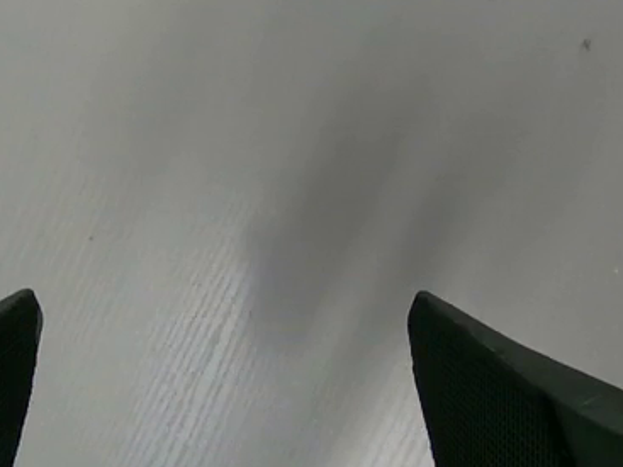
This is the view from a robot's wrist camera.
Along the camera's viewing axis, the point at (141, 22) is 0.27 m out.
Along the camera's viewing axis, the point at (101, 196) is 0.27 m out.
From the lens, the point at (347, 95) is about 0.26 m away.
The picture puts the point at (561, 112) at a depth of 0.26 m.
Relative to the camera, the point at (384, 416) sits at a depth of 0.27 m.
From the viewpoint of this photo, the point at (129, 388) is 0.27 m away.
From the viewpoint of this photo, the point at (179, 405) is 0.27 m away.
